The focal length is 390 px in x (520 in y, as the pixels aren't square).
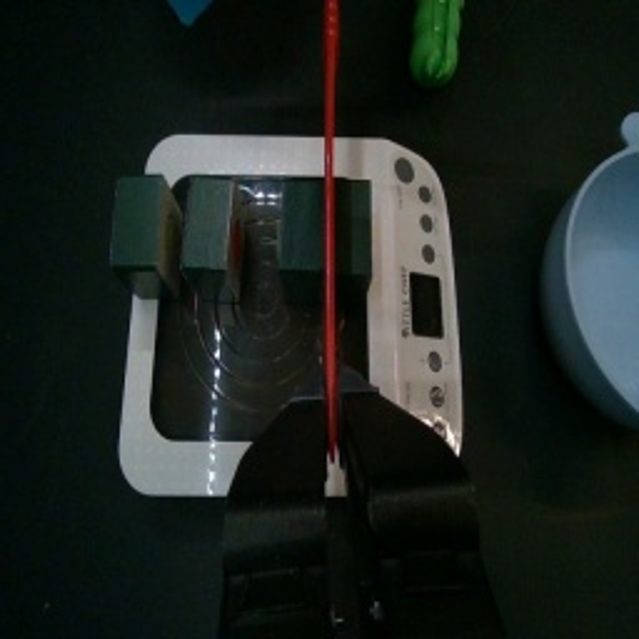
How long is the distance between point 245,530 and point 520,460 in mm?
215

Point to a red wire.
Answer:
[333,225]

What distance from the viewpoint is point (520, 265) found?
0.849 ft

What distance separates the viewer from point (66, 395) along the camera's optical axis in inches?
9.14

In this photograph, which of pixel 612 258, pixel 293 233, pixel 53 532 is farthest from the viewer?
pixel 612 258

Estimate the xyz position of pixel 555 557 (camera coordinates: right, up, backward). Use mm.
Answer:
(137, -103, -226)

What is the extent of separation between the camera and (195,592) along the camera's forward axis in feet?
0.707

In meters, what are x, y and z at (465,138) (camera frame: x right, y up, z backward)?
(0.102, 0.097, -0.275)

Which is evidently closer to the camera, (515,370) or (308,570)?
(308,570)

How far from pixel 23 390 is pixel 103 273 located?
0.226ft

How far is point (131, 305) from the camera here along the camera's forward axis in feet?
0.799

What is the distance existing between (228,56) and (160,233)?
143mm

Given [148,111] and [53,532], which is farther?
[148,111]

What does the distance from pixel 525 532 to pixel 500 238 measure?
0.457 ft

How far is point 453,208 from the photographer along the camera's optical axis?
26.4 cm

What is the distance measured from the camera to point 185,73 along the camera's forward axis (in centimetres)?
27.7

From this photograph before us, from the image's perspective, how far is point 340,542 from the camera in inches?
8.66

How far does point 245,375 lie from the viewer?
221mm
